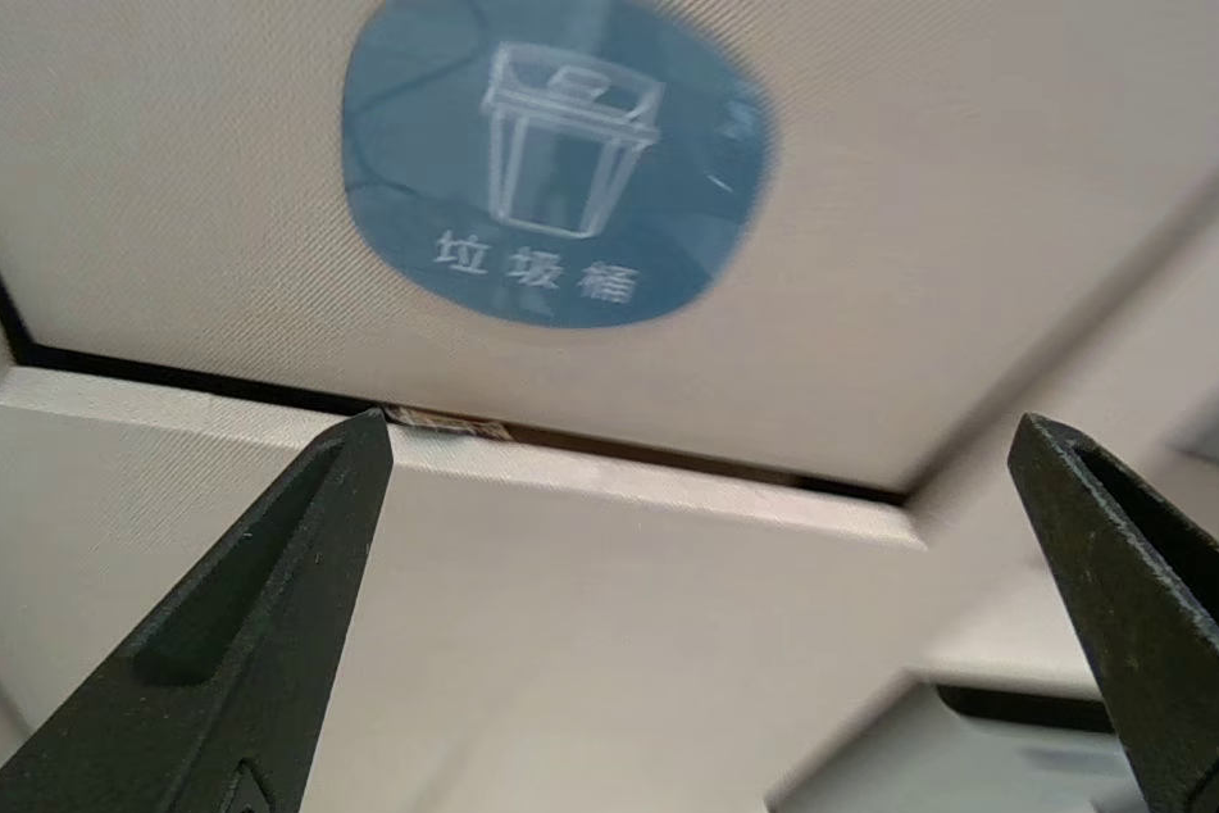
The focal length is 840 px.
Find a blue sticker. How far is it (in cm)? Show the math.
Location: (555, 123)
Endpoints: (342, 164), (767, 164)
Size in the image = 767 - 342 = 425 px
True size: about 9.9 cm
Depth = focal length * true size / size in the image = 840 * 9.9 / 425 = 19.6 cm
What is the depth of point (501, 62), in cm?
17.6
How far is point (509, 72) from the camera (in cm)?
17.8
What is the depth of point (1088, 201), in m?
0.21
